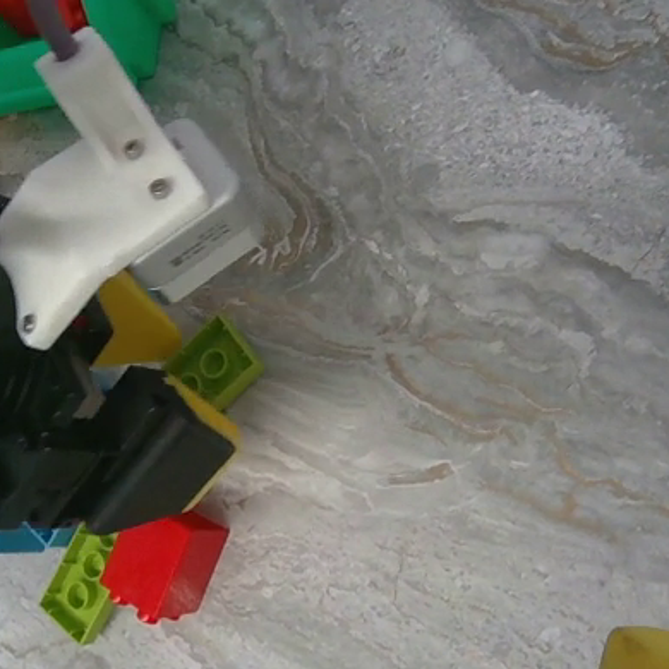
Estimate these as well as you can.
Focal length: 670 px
Which way should the camera pan to bring the red lego at 163,561 to the middle of the frame: right or left?
left

If the camera had to dodge the red lego at 163,561, which way should it dodge, left or right?
right

